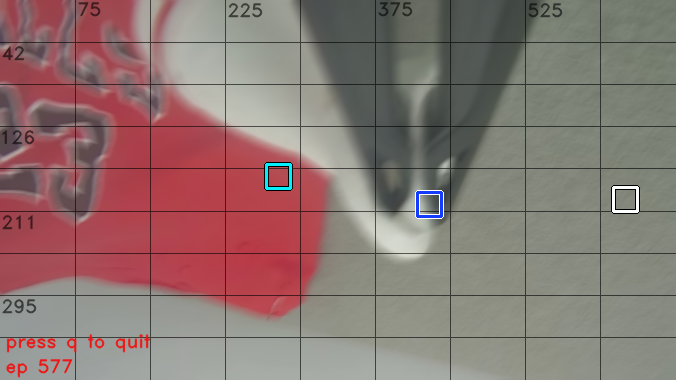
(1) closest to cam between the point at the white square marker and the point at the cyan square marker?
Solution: The point at the white square marker
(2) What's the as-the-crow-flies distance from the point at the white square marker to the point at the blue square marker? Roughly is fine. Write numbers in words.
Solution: One hundred eighty-one millimetres
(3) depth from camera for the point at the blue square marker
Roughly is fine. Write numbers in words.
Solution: Eighty-eight millimetres
